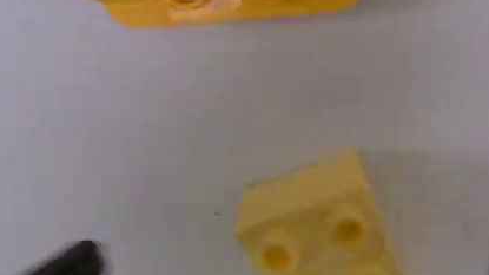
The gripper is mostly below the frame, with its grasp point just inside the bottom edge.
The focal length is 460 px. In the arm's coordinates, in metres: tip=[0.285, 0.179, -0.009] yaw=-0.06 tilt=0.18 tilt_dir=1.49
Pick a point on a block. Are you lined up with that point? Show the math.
Block: at (311, 234)
Going straight down, the gripper lands at: (304, 253)
Error right in the image ~ 0.002 m
Error up in the image ~ 0.004 m
Image right, in the arm's axes = (cos(yaw), sin(yaw)) = (cos(-0.06), sin(-0.06)) = (0.998, -0.060)
Image up, in the arm's axes = (-sin(yaw), cos(yaw)) = (0.060, 0.998)
Move = error right * image right + error up * image up = 0.002 * (0.998, -0.060) + 0.004 * (0.060, 0.998) = (0.002, 0.004) m
Target = tip + move = (0.285, 0.179) + (0.002, 0.004) = (0.287, 0.183) m
Length of the move = sqrt(0.002**2 + 0.004**2) = 0.004 m
Lined up (within 0.02 m)? 0.004 < 0.02, so yes
